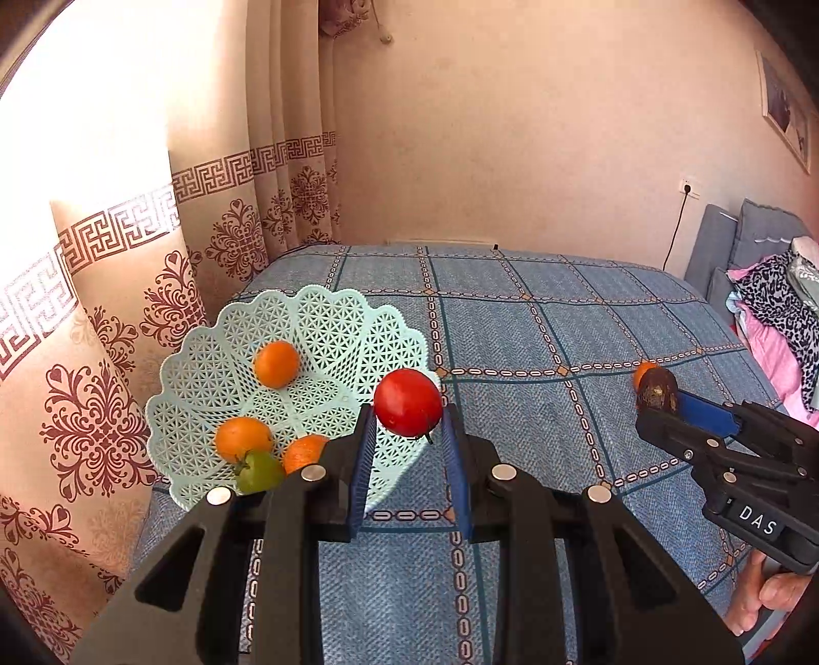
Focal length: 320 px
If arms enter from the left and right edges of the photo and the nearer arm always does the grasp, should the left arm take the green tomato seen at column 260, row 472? Yes
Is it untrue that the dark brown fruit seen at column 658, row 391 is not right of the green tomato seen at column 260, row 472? Yes
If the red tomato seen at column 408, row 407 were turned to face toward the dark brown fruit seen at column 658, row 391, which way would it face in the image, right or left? Right
